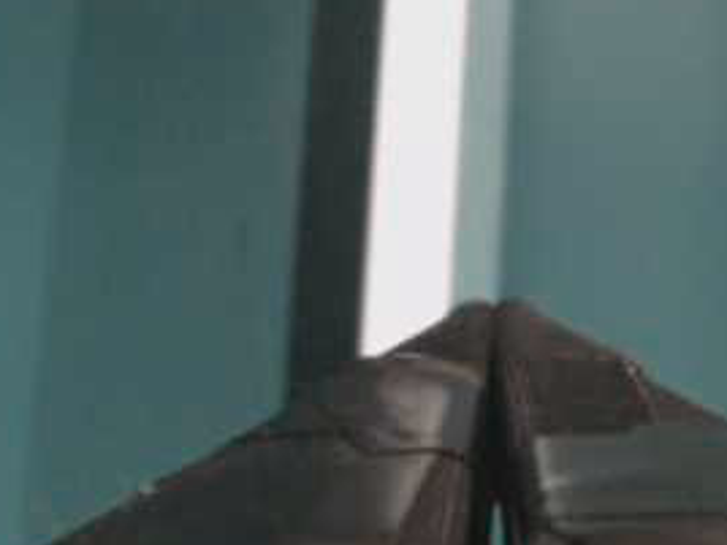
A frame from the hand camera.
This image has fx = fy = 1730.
depth of point 538,275 = 14 in
point 88,288 range from camera = 14 in
point 538,275 to point 161,77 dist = 4 in
